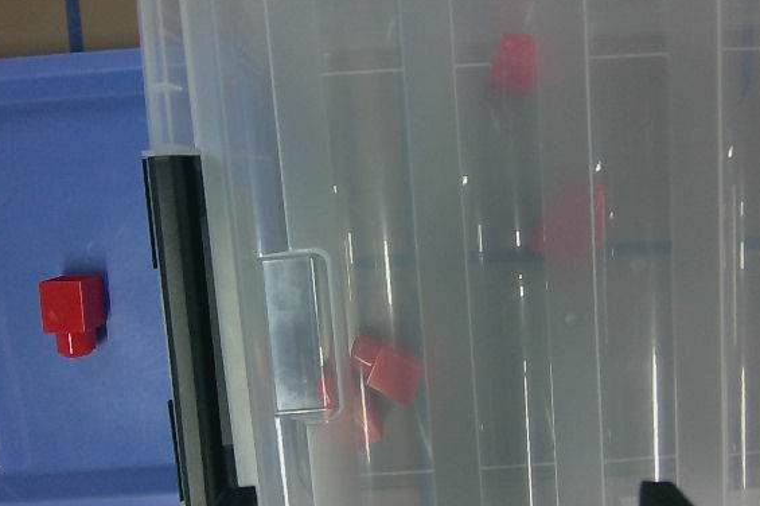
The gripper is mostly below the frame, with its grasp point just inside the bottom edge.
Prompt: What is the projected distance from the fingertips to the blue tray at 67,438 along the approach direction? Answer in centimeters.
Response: 31.1 cm

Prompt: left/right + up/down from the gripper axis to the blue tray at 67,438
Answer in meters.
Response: left by 0.270 m; down by 0.107 m

